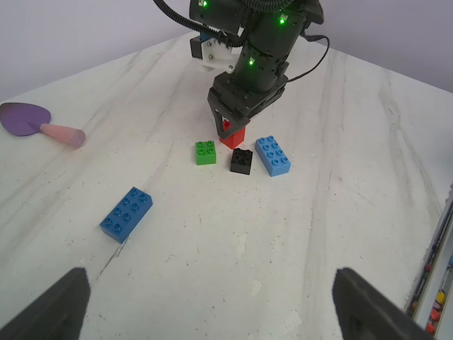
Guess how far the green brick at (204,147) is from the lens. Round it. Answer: 42 cm
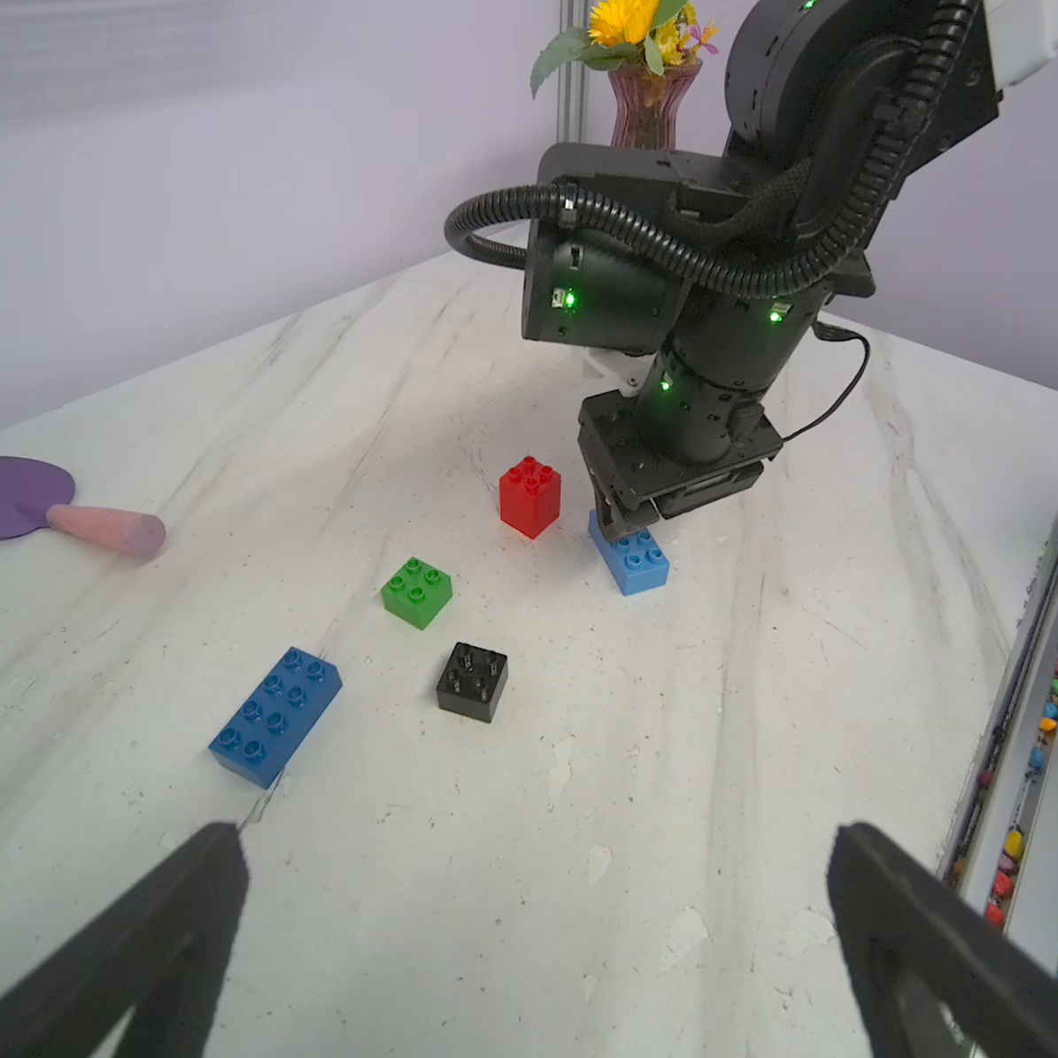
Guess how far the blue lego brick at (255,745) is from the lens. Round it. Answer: 31 cm
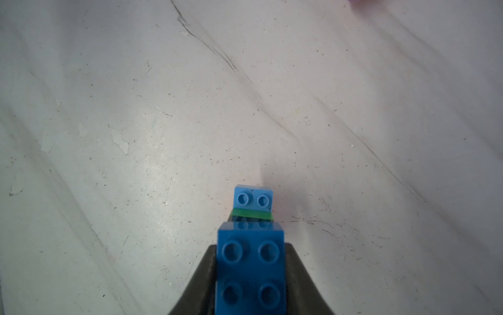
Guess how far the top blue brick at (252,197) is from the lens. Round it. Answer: 13 cm
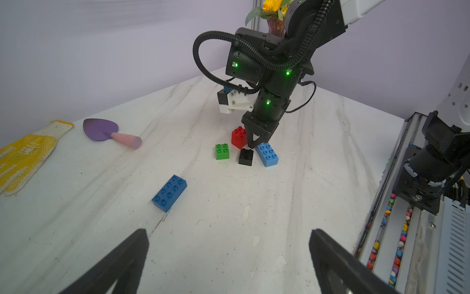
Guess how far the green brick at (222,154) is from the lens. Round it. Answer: 41 cm
